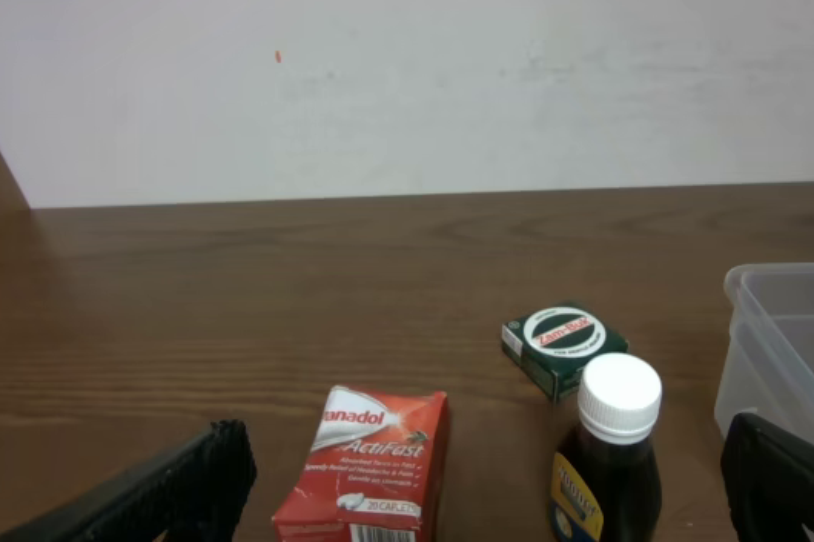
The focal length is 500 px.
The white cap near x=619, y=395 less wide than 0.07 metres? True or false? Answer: True
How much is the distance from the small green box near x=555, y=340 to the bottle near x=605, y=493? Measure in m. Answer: Around 0.148 metres
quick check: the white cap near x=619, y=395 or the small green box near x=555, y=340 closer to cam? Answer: The white cap
